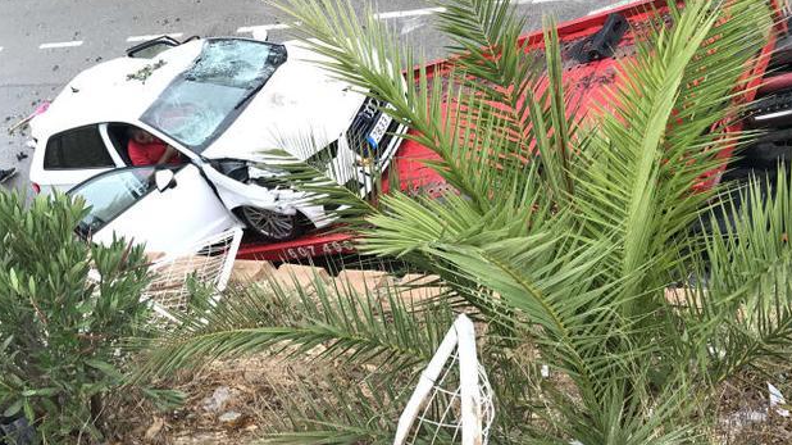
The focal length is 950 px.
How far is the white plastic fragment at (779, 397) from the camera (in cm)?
424.8
